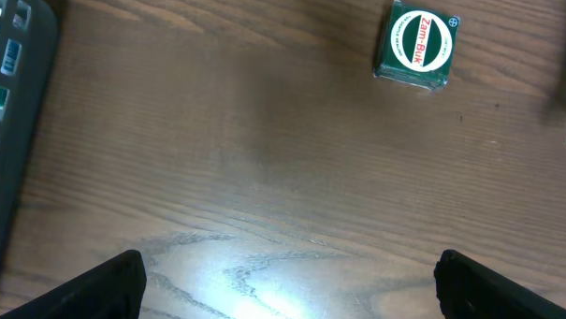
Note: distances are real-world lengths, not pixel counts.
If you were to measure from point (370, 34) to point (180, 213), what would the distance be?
247mm

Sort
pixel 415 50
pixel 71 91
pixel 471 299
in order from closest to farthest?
pixel 471 299 < pixel 415 50 < pixel 71 91

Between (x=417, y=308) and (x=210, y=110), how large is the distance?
0.867ft

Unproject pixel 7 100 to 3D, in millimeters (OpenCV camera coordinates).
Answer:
(-211, -45, 234)

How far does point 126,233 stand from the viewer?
276 mm

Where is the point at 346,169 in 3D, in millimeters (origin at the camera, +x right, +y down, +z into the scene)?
(59, 10, 282)

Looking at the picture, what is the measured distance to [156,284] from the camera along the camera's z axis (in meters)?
0.273

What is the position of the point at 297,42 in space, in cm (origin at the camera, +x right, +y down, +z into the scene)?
(1.4, -11.2, 29.0)

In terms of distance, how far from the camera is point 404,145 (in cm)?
28.5

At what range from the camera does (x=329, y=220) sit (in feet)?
0.915

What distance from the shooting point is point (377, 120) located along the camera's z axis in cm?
28.6

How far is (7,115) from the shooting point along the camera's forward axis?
0.238m

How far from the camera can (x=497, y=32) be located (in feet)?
0.962

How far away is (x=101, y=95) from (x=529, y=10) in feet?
1.393

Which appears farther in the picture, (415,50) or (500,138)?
(500,138)

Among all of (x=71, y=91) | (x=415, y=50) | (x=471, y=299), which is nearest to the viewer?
(x=471, y=299)

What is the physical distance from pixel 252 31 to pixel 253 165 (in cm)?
12.8

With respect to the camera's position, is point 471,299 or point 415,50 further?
point 415,50

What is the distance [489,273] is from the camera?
0.073m

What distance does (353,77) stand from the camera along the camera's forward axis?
289mm

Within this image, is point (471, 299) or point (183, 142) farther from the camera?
point (183, 142)

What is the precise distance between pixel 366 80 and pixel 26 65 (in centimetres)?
29.1

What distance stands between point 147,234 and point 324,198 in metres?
0.164
